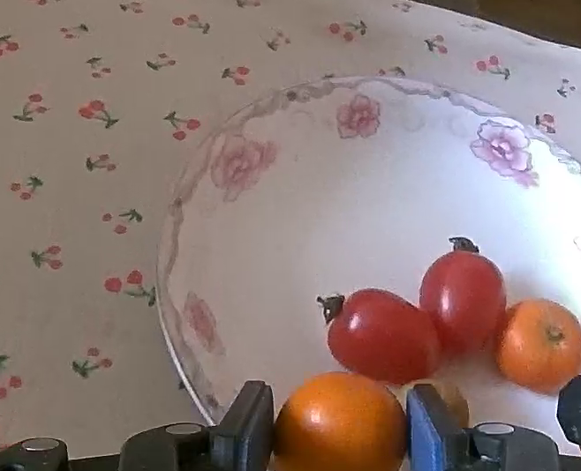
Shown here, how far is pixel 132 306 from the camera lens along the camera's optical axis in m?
0.225

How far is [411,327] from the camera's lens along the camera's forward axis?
0.205 metres

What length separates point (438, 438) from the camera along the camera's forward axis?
11.3cm

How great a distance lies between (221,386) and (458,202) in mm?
134

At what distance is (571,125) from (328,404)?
0.838 ft

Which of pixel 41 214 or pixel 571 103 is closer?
pixel 41 214

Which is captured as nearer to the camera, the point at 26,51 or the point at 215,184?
the point at 215,184

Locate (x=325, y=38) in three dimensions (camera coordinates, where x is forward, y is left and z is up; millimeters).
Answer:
(331, -17, 102)

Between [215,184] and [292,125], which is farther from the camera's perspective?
[292,125]

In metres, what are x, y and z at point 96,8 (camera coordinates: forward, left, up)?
(0.318, 0.101, 0.117)

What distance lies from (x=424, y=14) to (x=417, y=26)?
0.015m

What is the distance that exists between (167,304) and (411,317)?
2.99 inches

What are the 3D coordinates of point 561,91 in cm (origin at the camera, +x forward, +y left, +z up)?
(34.3, -15.0, 8.2)

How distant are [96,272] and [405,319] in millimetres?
109

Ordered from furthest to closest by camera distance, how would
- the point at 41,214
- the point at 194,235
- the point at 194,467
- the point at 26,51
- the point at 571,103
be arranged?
the point at 571,103
the point at 26,51
the point at 41,214
the point at 194,235
the point at 194,467

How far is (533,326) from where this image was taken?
214 mm

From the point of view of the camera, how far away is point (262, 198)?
24.6cm

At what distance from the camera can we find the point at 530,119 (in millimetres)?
327

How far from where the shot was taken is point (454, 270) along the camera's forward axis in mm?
220

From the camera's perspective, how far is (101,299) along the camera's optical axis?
0.224 meters

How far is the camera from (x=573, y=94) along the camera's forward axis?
34.2cm

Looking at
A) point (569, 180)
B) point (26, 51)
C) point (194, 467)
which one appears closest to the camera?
point (194, 467)

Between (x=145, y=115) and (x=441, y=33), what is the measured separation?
0.554 feet
